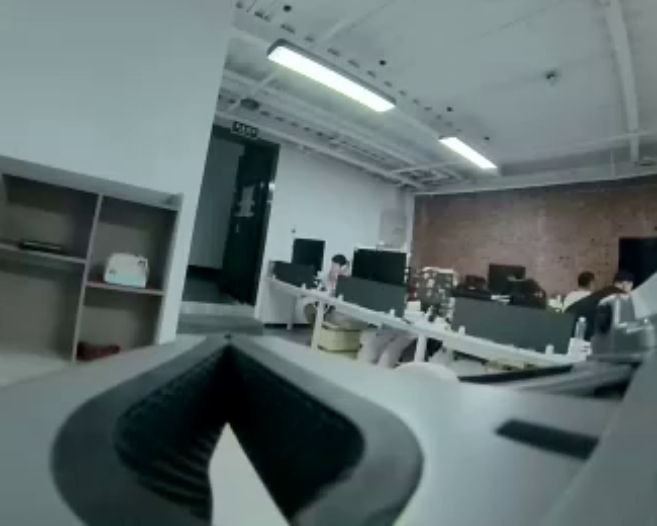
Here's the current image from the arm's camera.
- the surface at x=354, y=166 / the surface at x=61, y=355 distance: 16.2 ft
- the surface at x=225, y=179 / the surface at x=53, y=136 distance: 12.1 ft
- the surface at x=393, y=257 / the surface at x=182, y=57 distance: 7.6 ft
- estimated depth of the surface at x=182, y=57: 2.9 ft
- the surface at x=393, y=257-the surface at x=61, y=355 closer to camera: The surface at x=61, y=355
